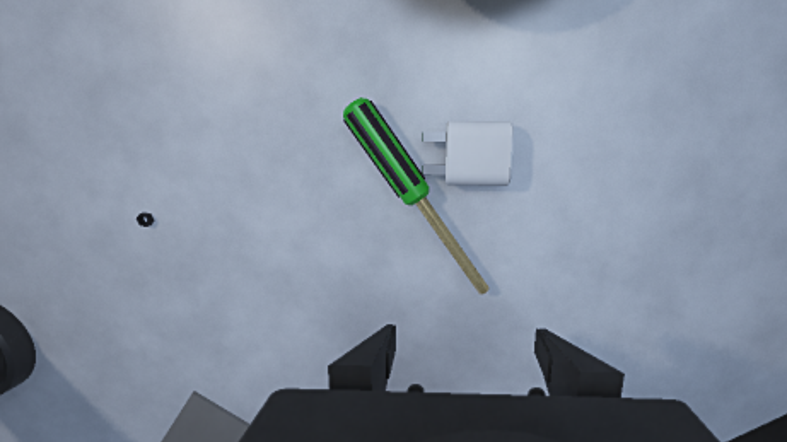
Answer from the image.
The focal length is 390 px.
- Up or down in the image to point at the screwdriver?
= up
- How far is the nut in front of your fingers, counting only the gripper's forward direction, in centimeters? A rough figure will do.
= 14
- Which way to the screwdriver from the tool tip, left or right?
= left
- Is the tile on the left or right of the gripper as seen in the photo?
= left
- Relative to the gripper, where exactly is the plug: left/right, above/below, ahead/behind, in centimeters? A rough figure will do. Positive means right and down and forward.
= (1, -7, 11)
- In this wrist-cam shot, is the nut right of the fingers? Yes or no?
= no
